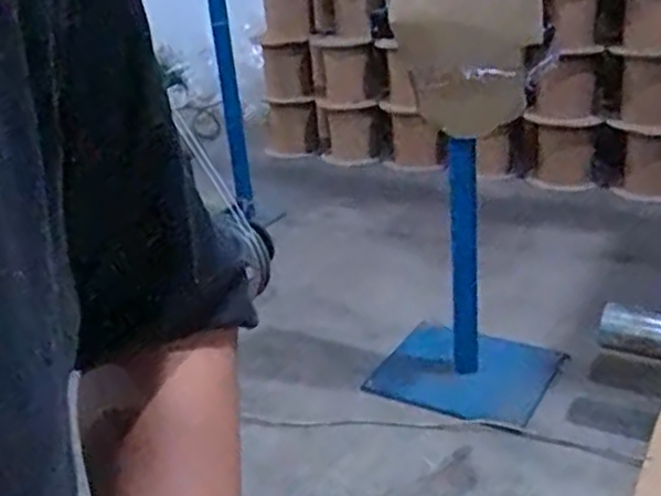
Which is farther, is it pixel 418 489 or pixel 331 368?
pixel 331 368

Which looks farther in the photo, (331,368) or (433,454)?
(331,368)

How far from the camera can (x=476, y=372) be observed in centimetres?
213.2

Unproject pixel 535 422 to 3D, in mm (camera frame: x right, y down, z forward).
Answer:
(536, 455, 1969)

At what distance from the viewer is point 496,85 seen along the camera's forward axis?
169.4cm

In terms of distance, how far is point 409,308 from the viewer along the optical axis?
2.34 metres

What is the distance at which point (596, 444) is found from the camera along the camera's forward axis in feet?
5.97

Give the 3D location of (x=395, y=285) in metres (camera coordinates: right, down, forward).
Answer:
(0.214, 0.123, 2.489)

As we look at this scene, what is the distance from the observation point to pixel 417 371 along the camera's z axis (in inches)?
84.96

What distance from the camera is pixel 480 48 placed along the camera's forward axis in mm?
1634

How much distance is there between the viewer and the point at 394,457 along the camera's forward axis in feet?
6.16

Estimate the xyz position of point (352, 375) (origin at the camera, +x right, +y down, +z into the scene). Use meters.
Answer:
(0.064, 0.361, 2.169)

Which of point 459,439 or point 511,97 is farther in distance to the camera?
point 459,439

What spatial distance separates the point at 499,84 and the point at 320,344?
1022 mm

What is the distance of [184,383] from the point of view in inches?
15.59

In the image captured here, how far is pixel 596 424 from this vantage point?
1.90 m

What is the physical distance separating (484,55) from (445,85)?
0.520 ft

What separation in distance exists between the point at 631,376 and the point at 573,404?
19.2 cm

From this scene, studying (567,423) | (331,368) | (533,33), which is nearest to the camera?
(533,33)

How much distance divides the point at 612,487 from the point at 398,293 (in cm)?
97.6

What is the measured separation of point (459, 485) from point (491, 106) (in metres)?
0.88

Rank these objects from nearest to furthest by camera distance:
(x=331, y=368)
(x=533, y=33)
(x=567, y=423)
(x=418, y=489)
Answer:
(x=533, y=33) → (x=418, y=489) → (x=567, y=423) → (x=331, y=368)

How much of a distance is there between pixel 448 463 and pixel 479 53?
0.97 meters
